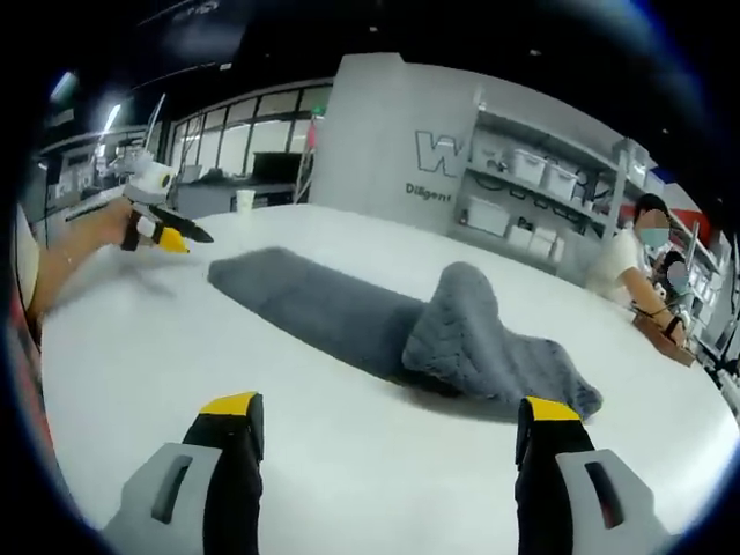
point x=230, y=319 further from lens than point x=572, y=289
Yes or no? -> No.
need distance point x=303, y=326 to point x=230, y=319 -> 3.6in.
Which one is more distant from the lens: point x=353, y=97 or point x=429, y=282? -> Point x=353, y=97.
is point x=303, y=326 closer than 7in to the camera
Yes or no? -> No.
